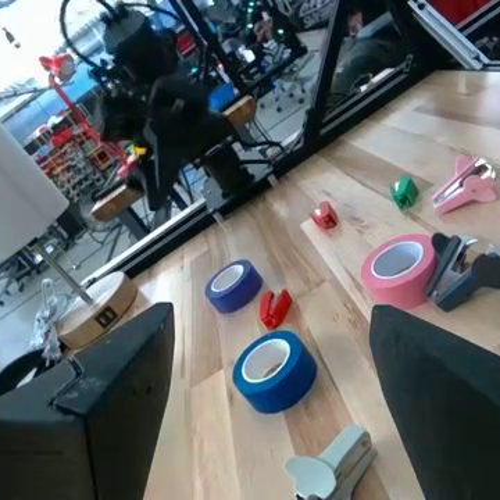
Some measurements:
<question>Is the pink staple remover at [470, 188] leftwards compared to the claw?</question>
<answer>No.</answer>
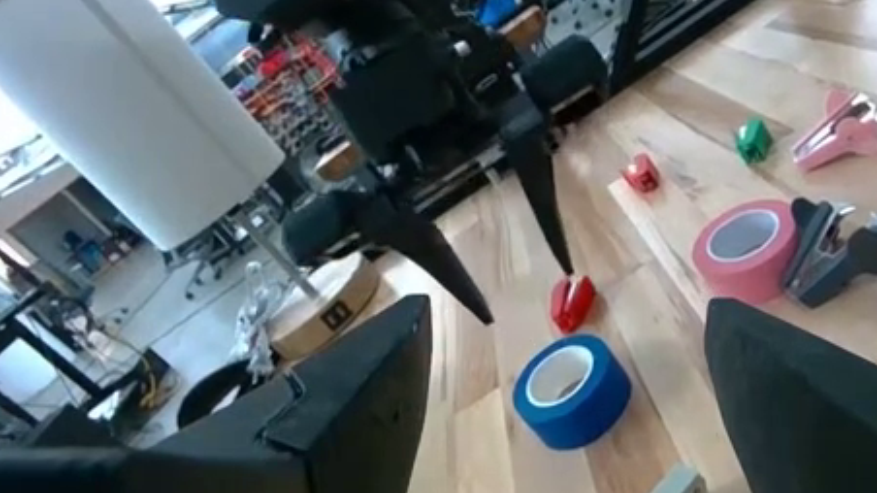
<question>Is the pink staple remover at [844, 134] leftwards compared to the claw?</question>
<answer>No.</answer>
